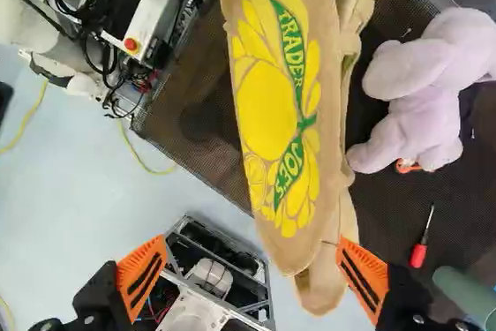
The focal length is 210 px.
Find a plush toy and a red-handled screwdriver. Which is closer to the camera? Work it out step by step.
Plush toy: pixel (462, 50), depth ≈ 29.4 cm
Red-handled screwdriver: pixel (418, 252), depth ≈ 55.3 cm
Compare the depths: 29.4 < 55.3
Closer to the camera: plush toy
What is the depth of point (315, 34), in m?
0.23
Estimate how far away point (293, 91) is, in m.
0.31
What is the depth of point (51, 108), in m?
1.12
